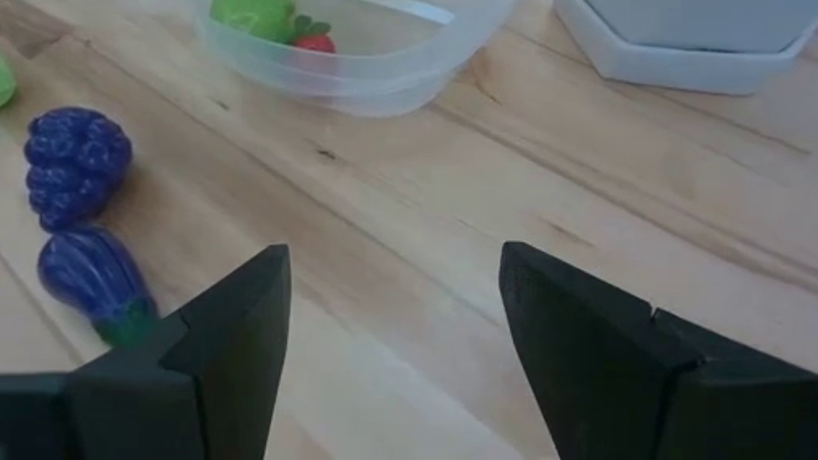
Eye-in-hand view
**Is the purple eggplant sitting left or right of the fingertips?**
left

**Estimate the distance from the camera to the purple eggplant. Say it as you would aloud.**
two hundred twenty-two millimetres

